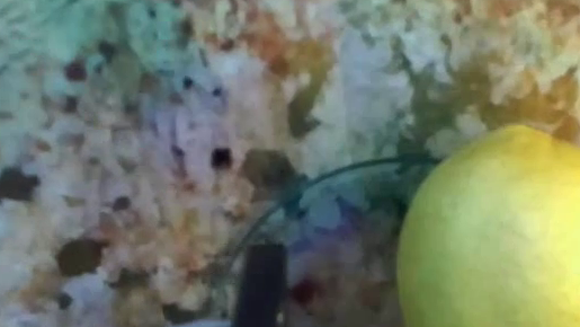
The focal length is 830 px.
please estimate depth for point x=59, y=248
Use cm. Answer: Roughly 19.1 centimetres.
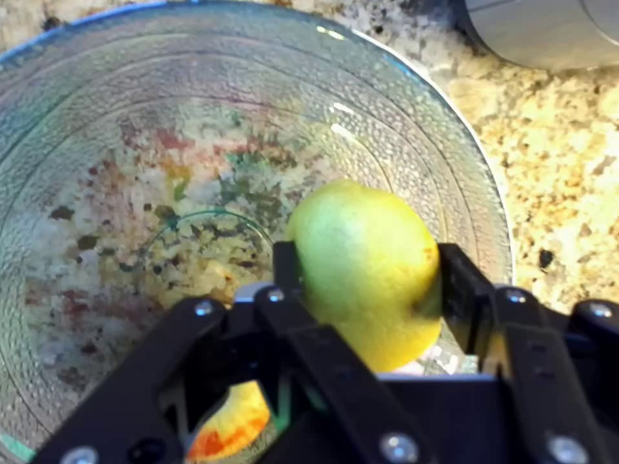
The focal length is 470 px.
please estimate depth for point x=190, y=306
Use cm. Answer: Roughly 11.4 centimetres.
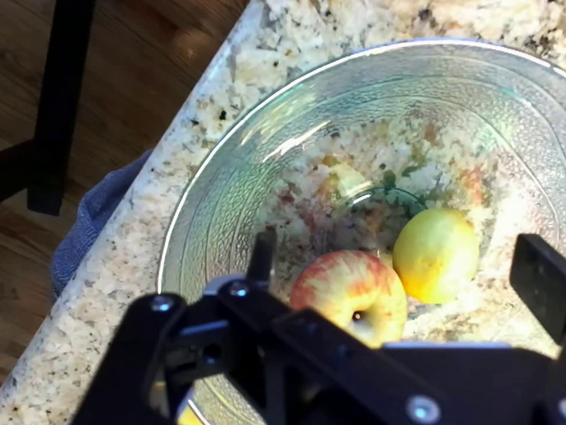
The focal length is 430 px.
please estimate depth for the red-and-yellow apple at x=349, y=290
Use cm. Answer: Roughly 27.2 centimetres.
